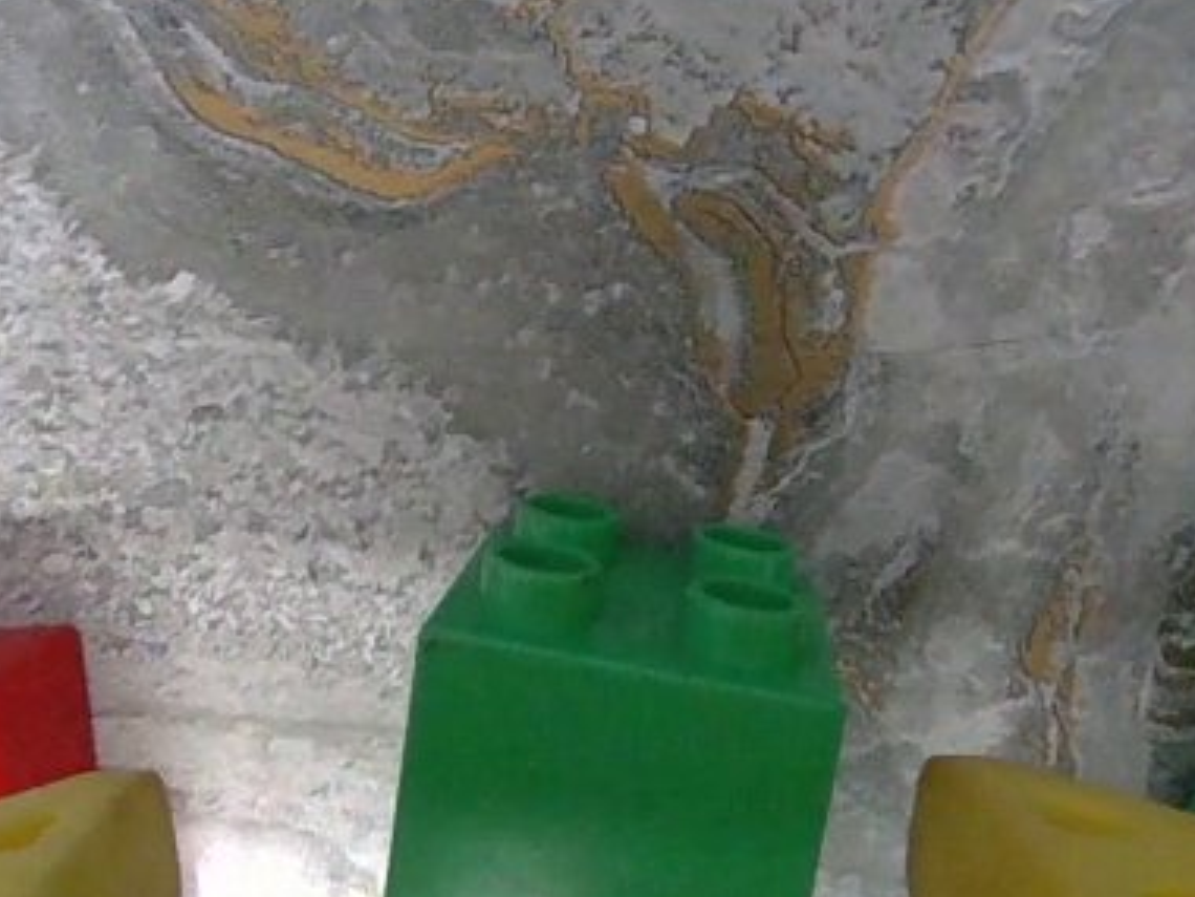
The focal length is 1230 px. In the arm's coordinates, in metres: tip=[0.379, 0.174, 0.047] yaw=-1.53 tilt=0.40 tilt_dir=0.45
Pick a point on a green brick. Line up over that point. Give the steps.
Green brick: pixel (611, 832)
Spot straight below the gripper: (546, 825)
Offset right in the image ≈ 0.006 m
Offset up in the image ≈ 0.001 m
Image right, in the arm's axes = (cos(yaw), sin(yaw)) = (cos(-1.53), sin(-1.53)) = (0.041, -0.999)
Image up, in the arm's axes = (-sin(yaw), cos(yaw)) = (0.999, 0.041)
Move = offset right · image right + offset up · image up = 0.006 · (0.041, -0.999) + 0.001 · (0.999, 0.041) = (0.001, -0.006) m
New position = tip + move = (0.379, 0.174) + (0.001, -0.006) = (0.380, 0.168) m
Length of the move = √(0.001² + (-0.006)²) = 0.006 m
Lined up to begin with (within 0.02 m)? 0.006 < 0.02, so yes
